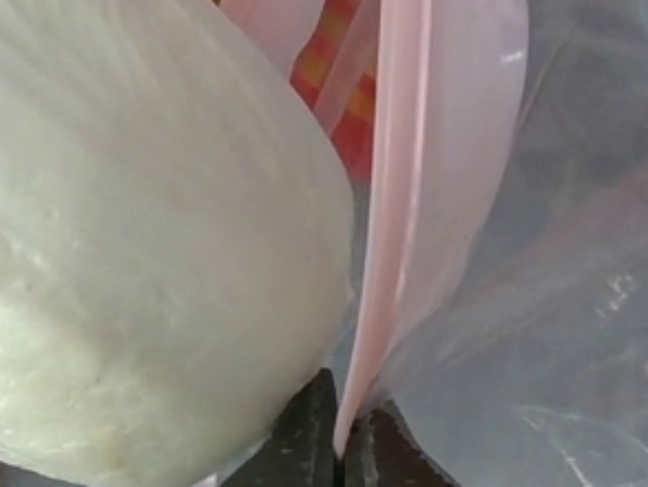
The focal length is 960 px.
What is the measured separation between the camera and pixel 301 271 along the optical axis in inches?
4.53

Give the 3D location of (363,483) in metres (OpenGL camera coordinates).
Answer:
(0.004, -0.025, -0.098)

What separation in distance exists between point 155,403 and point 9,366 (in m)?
0.02

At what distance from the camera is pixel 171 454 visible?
0.362 ft

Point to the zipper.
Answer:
(458, 36)

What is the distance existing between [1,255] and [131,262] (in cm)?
1.3

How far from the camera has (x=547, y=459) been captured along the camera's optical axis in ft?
1.09

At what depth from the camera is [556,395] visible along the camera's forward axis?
1.075ft

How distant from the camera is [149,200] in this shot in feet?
0.34

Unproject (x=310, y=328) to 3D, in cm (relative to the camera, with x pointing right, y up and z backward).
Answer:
(-0.1, -1.0, -11.6)

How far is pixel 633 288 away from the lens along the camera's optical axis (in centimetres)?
31.7

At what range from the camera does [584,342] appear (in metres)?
0.32

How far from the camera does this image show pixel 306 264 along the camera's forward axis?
0.12 meters
